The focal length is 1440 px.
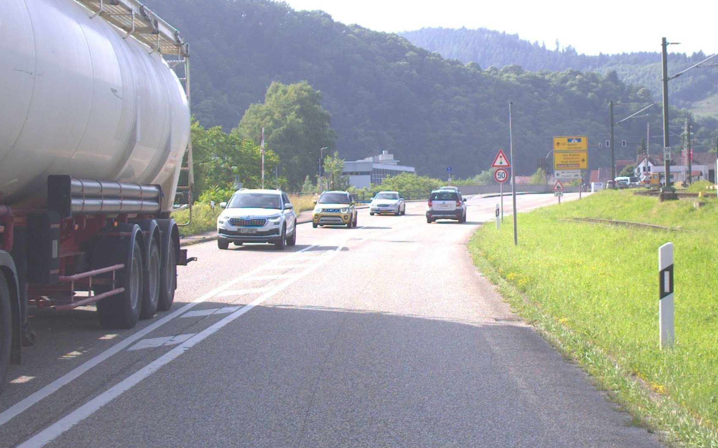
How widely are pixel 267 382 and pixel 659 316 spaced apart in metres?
5.26

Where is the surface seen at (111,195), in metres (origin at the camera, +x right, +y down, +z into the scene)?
(-2.53, -0.29, 14.69)

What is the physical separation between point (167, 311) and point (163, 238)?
918 mm

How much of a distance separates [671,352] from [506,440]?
3.09 meters

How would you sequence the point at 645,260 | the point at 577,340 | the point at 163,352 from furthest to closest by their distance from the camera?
the point at 645,260
the point at 577,340
the point at 163,352

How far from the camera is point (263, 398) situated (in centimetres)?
1061

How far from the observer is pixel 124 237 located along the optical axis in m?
16.8

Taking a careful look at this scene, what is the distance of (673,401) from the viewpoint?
9.80 metres

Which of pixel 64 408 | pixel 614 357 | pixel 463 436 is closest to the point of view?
pixel 463 436

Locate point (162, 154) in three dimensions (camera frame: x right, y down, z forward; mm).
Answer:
(-2497, -871, 18312)

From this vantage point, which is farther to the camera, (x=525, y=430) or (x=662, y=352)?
(x=662, y=352)

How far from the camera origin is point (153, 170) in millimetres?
18587

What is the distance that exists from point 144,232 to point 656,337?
22.5 feet

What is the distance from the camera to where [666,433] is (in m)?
9.12

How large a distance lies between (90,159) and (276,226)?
83.7ft

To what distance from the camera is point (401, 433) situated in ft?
29.8

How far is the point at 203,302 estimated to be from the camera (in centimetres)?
1955

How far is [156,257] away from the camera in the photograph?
682 inches

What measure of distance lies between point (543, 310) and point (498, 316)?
1.96 ft

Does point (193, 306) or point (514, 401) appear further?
point (193, 306)

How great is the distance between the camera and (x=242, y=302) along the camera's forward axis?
19513 millimetres

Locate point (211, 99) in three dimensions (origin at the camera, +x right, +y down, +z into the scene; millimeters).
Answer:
(-2263, -1907, 22156)

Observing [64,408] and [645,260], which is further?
[645,260]
